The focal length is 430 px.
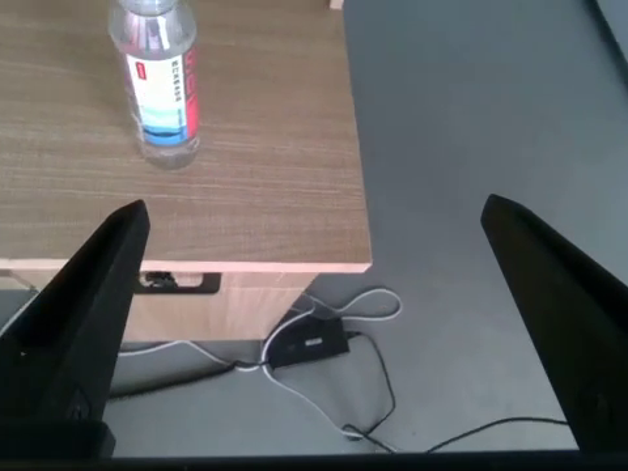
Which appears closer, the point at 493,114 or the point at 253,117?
the point at 253,117

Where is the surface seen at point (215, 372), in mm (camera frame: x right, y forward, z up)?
(-242, 1025, -333)

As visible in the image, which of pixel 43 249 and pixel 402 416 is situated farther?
pixel 402 416

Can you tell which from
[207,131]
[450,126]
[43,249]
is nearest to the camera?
[43,249]

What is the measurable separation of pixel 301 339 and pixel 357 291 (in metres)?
0.22

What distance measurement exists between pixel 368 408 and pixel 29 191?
0.96 meters

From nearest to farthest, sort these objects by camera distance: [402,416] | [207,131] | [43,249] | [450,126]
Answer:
[43,249]
[207,131]
[402,416]
[450,126]

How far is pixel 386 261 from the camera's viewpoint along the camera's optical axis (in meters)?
1.25

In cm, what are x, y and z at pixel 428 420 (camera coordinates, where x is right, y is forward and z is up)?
(29.3, 112.4, -47.8)

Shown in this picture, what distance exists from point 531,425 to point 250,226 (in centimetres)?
113.8

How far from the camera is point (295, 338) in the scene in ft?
3.54

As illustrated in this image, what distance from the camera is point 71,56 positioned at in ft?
1.38

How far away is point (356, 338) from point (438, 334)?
0.24 m

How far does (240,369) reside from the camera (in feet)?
3.41

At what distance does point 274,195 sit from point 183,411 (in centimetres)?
77.1

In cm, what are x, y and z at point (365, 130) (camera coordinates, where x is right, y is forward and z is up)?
(16.1, 136.9, 33.7)

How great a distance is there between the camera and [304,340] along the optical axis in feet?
3.55

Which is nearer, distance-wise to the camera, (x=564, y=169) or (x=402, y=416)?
(x=402, y=416)

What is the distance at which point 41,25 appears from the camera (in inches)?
16.76

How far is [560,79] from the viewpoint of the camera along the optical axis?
164.6cm

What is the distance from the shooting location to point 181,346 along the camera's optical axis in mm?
1025

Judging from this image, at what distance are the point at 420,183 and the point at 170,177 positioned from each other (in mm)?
1066

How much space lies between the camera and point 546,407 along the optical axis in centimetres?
121.8
